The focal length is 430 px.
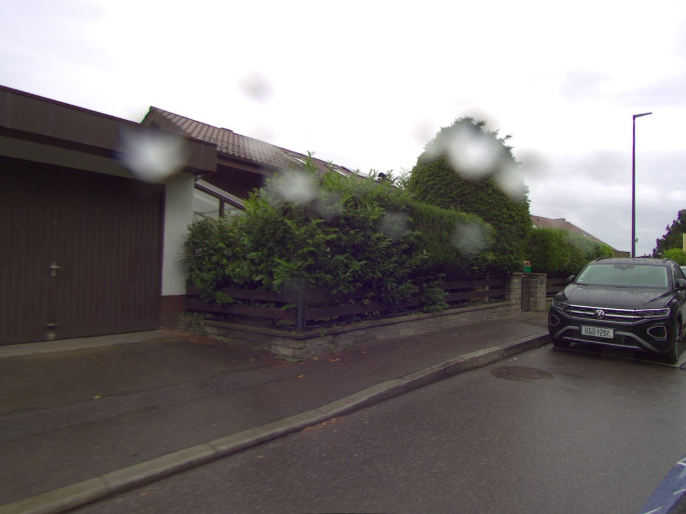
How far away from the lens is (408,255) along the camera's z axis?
289 inches

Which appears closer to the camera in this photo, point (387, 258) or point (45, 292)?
point (45, 292)

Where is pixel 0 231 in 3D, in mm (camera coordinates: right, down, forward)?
(-4225, -301, 5319)

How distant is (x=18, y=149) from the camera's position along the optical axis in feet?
17.9

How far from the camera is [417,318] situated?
7480 mm

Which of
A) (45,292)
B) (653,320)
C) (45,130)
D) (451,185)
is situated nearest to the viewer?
(45,130)

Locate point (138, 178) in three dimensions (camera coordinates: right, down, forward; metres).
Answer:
(-3.13, -1.16, 6.56)

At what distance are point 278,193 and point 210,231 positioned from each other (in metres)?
1.57

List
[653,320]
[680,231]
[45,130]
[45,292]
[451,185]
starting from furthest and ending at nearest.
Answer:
1. [680,231]
2. [451,185]
3. [653,320]
4. [45,292]
5. [45,130]

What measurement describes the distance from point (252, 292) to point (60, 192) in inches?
114

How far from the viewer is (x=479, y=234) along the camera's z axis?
8491 millimetres

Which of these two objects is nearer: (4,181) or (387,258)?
(4,181)

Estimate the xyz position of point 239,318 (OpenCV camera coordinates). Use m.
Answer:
(-1.69, 0.97, 7.02)

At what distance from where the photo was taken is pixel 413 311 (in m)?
7.62

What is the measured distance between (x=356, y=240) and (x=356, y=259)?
354 mm

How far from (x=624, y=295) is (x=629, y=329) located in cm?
49

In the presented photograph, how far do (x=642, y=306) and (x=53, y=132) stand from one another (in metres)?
8.16

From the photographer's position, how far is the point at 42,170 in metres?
5.65

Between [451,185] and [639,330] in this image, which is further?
[451,185]

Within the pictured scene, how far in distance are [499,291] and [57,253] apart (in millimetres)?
8683

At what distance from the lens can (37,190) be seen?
221 inches

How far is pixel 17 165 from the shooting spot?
547 centimetres

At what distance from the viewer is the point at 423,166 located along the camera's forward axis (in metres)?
10.2
